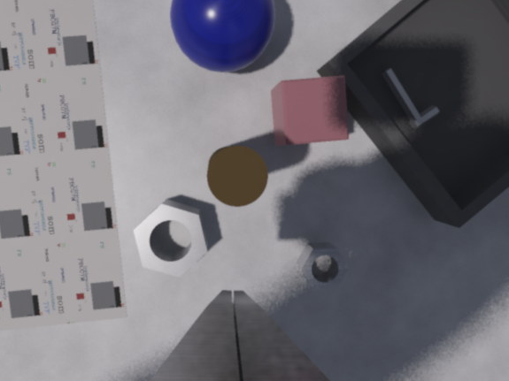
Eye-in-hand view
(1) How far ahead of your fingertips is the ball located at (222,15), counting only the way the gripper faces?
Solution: About 23 mm, forward only.
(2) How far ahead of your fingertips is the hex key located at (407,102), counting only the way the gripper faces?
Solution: About 73 mm, forward only.
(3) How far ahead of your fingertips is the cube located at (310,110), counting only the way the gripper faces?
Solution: About 45 mm, forward only.
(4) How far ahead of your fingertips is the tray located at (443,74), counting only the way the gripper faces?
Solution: About 80 mm, forward only.
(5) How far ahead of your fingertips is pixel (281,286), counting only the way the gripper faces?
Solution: About 78 mm, forward only.
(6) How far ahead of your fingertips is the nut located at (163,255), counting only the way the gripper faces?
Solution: About 63 mm, forward only.
